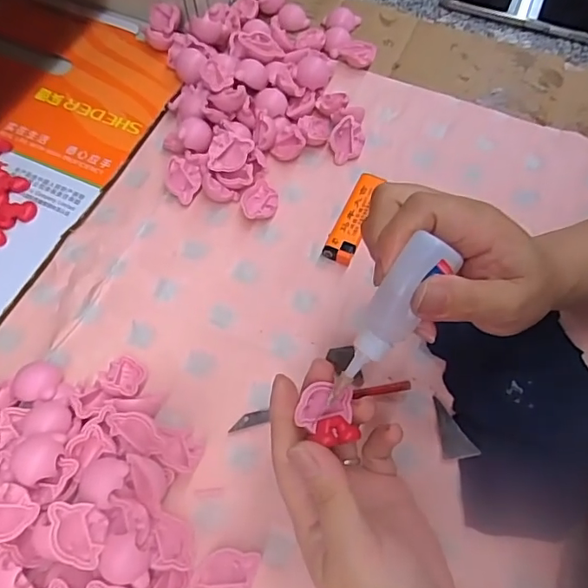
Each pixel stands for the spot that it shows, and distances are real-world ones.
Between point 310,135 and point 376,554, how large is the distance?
0.321 m

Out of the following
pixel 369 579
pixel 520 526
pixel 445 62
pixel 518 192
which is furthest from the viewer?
pixel 445 62

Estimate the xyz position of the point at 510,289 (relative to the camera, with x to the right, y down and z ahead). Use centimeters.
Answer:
(10.0, -0.2, 24.0)

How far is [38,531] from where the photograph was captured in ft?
0.928

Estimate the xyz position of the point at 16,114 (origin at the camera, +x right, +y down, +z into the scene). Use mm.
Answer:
(-236, -153, 439)

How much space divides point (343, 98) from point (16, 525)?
0.379m

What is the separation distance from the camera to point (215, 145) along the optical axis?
0.396 metres

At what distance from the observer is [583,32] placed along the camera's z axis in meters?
0.501

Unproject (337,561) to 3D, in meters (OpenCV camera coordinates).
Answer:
(0.019, 0.119, 0.230)

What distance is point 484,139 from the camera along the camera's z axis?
441mm

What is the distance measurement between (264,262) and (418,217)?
0.594 ft

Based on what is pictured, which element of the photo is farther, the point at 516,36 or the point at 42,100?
the point at 516,36

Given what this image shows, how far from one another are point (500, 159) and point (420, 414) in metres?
0.230

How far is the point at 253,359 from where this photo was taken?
35.7 cm

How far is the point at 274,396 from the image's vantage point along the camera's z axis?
0.851 feet

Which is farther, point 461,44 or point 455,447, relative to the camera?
point 461,44

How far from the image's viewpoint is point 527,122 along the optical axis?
45.1 cm

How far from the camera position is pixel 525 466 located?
12.92 inches

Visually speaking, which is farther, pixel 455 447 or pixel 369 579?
pixel 455 447

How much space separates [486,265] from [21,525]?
0.901 ft

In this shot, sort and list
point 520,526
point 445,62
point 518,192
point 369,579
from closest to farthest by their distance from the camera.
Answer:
point 369,579 → point 520,526 → point 518,192 → point 445,62

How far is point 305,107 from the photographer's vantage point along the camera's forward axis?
435 mm

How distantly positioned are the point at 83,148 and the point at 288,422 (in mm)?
297
